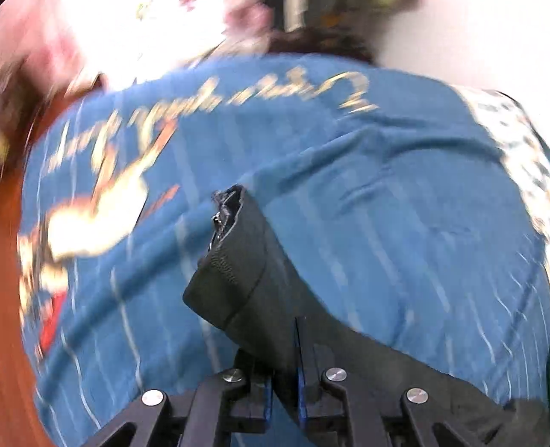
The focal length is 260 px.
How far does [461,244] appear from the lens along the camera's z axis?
225 millimetres

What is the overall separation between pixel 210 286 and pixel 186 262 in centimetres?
12.1

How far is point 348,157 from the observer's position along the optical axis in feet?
0.816

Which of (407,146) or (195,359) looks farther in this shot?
(407,146)

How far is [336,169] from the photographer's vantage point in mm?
240

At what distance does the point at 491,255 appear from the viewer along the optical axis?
229mm

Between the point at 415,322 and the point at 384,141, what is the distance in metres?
0.192

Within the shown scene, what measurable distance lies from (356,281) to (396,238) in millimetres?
60

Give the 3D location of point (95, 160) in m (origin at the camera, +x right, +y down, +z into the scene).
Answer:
(-0.177, -0.068, 0.212)

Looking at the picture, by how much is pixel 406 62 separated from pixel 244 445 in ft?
5.407

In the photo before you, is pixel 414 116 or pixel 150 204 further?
pixel 414 116

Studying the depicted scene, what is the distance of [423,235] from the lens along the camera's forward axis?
0.717 ft

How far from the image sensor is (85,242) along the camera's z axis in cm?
17.6

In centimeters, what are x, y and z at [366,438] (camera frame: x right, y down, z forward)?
(2.1, 4.7, 4.1)

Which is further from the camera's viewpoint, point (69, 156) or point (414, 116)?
point (414, 116)

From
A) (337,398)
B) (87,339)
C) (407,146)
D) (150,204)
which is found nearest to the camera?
(337,398)

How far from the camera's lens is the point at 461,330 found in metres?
0.182

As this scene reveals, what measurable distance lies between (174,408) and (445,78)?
4.828 feet

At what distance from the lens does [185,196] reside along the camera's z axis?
0.673 feet

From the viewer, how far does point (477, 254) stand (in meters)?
0.224

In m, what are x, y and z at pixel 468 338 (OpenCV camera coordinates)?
(0.182, 0.102, 0.178)

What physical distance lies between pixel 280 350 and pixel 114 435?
58mm

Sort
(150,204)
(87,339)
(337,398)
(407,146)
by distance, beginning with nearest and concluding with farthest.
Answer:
(337,398) → (87,339) → (150,204) → (407,146)
